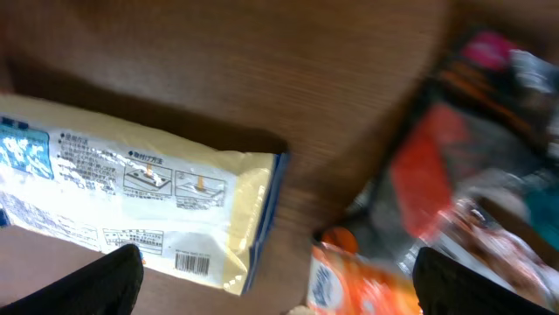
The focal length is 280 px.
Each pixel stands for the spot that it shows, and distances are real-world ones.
> Measure the straight-line distance from pixel (127, 281) to pixel (483, 187). No need to be exact. Tell me briefly.
Looks like 149 millimetres.
> Is the distance from the camera to pixel (483, 187) smaller than the distance from the camera to pixel (49, 220)? Answer yes or no.
yes
> How far does pixel (420, 99) lie from the point of view of this shot? No need to be exact. Tell me briefly.
Close to 145 millimetres.
> Report the depth value at pixel (111, 52). No need to be exact. Tell me briefly.
Somewhere near 175 millimetres.
> Tell me the distance from the camera to pixel (363, 251). No need to be exact. Tell me briefly.
Around 155 millimetres.
> How far is pixel (111, 52) located from pixel (420, 99)? No need to be exact. Tell me briefly.
roughly 182 millimetres
